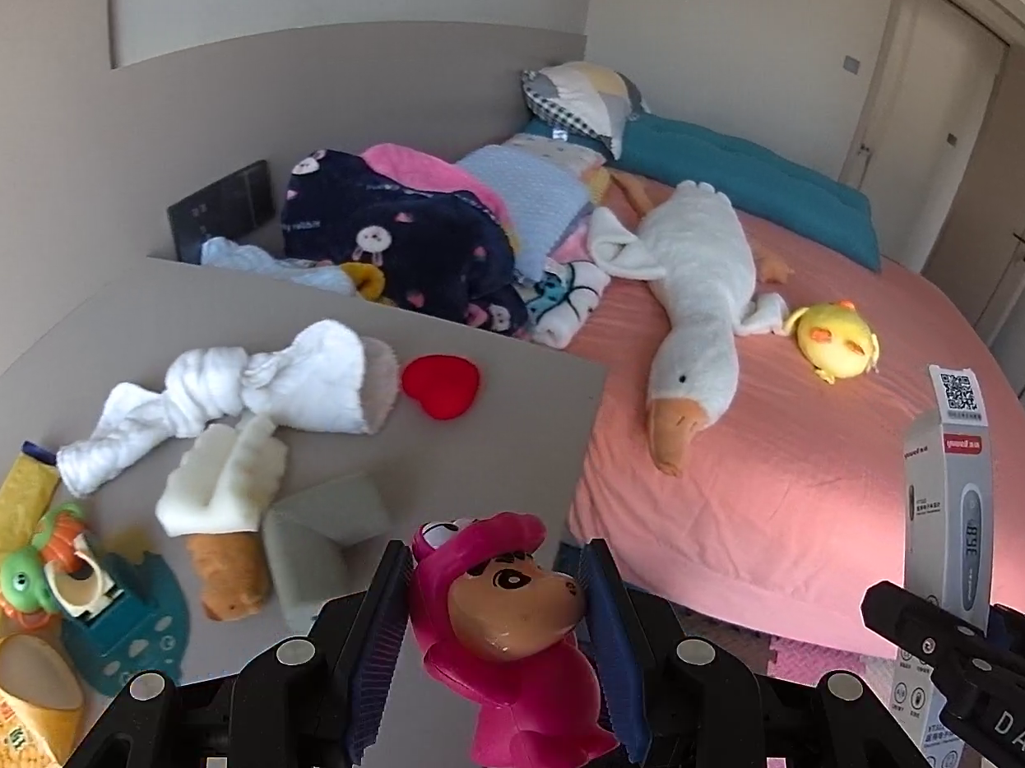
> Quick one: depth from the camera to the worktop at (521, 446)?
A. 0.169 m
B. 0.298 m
B
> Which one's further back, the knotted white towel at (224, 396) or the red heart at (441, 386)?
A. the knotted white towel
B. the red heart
B
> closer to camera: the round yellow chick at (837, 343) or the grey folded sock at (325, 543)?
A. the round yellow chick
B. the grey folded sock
B
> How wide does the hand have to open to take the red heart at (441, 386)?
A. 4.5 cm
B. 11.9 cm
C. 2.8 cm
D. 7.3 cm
A
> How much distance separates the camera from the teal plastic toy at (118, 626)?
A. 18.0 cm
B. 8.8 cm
A
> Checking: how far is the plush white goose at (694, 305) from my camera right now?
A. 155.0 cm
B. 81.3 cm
B
